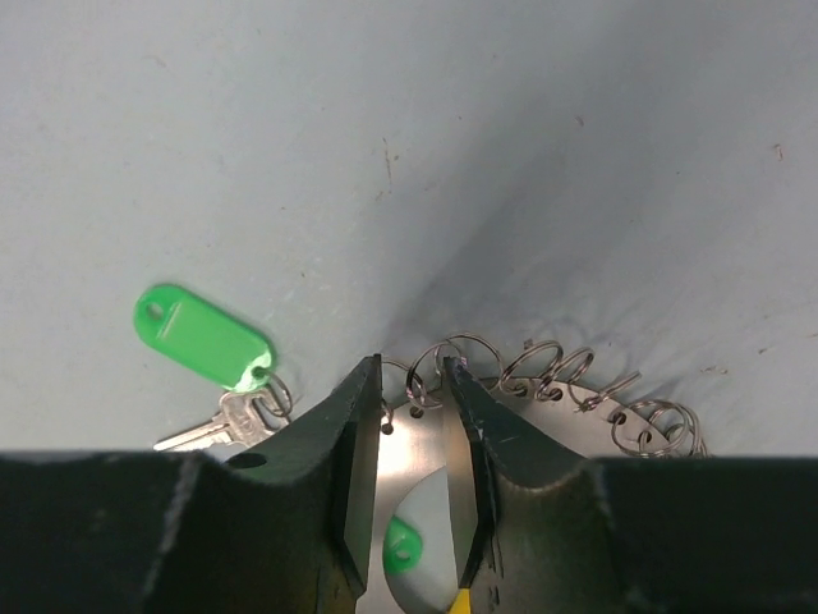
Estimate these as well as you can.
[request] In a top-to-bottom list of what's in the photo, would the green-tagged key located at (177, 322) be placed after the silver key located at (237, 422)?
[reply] no
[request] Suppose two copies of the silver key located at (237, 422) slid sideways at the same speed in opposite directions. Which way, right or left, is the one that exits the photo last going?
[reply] right
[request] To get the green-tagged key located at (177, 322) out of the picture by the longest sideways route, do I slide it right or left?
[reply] right
